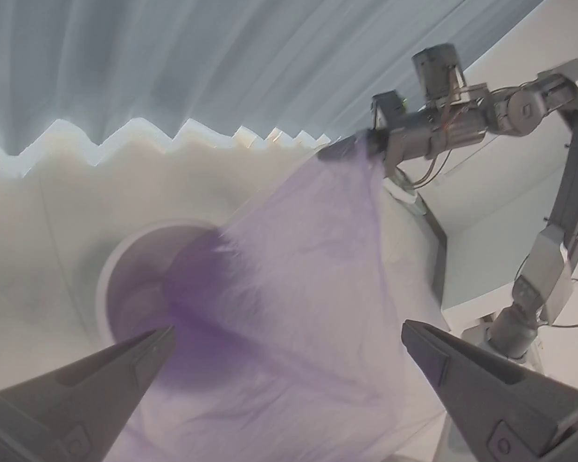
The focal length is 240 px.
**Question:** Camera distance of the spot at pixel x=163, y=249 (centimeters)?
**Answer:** Roughly 32.3 centimeters.

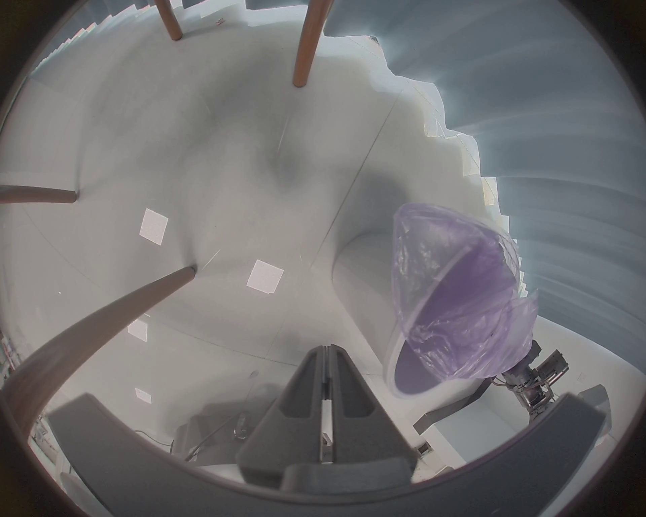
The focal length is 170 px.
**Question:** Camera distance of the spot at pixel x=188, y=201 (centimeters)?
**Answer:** Roughly 24.9 centimeters.

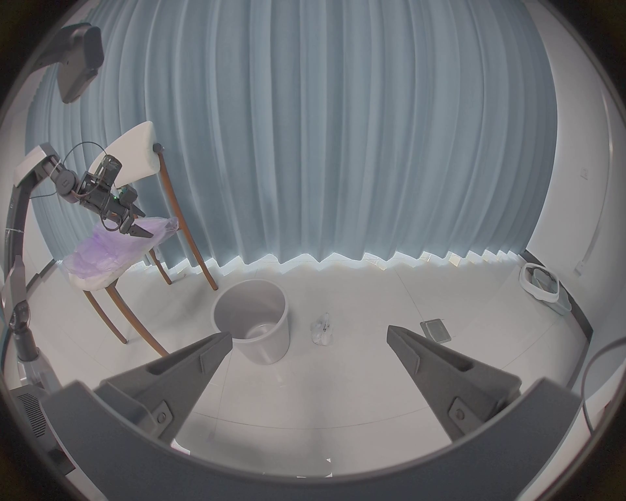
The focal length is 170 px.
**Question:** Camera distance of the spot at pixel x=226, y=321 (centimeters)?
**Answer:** Roughly 48.2 centimeters.

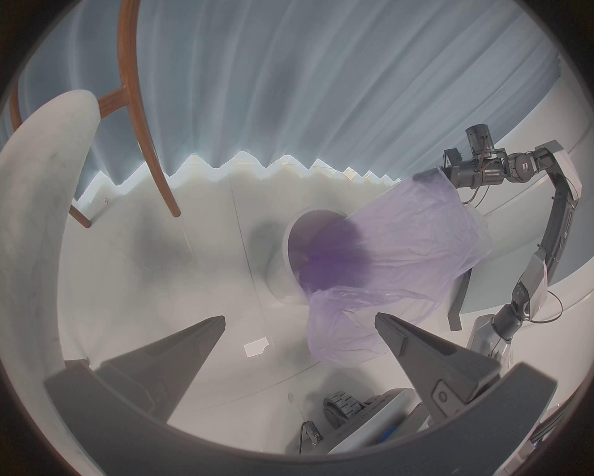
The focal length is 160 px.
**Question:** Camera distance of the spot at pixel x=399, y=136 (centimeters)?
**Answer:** Roughly 63.1 centimeters.

